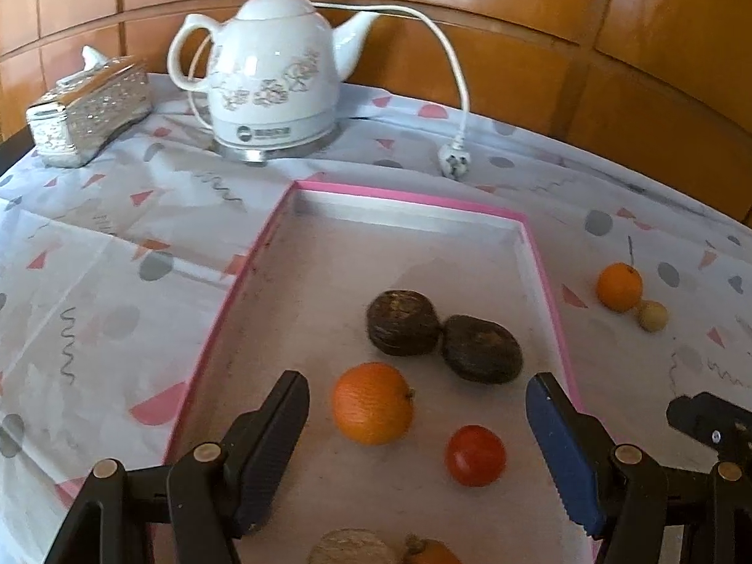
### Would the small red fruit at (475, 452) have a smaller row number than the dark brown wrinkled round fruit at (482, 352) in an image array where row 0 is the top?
No

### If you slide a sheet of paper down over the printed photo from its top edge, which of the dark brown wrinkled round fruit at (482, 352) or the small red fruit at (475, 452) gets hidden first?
The dark brown wrinkled round fruit

